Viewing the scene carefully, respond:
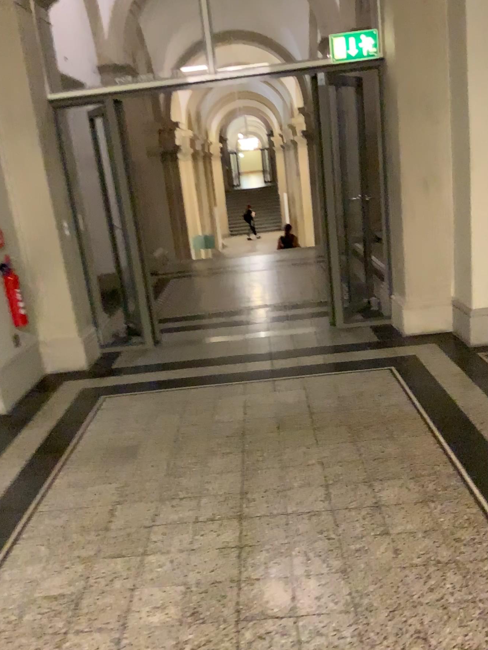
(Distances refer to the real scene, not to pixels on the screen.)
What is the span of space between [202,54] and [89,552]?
3810mm

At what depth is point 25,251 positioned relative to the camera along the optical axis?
464 centimetres

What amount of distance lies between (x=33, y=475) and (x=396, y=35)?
3.87m

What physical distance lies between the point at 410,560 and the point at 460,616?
297mm

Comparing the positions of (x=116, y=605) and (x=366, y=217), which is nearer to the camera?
(x=116, y=605)

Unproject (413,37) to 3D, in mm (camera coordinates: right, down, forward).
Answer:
(1229, -2085, 4241)

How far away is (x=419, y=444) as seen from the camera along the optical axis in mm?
3080

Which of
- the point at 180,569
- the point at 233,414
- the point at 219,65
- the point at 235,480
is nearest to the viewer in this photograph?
the point at 180,569

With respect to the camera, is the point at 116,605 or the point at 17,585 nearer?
the point at 116,605

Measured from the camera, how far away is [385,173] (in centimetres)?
470

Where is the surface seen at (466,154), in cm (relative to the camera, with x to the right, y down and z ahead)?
(156, -120, 412)

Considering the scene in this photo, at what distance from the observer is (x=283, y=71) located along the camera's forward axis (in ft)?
15.2

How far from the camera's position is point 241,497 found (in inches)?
110

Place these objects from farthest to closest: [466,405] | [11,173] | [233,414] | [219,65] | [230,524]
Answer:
1. [219,65]
2. [11,173]
3. [233,414]
4. [466,405]
5. [230,524]

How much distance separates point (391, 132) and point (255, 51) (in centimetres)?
131

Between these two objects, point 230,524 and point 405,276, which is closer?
point 230,524

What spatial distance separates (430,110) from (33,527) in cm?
379

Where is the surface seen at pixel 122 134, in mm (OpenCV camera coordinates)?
(-1015, -1591, 4879)

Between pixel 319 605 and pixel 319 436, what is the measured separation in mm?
1299

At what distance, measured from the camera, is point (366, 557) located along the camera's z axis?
2.29 m

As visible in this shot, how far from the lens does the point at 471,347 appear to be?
170 inches

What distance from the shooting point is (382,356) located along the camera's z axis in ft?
14.5

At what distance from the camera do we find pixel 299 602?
2.09 meters
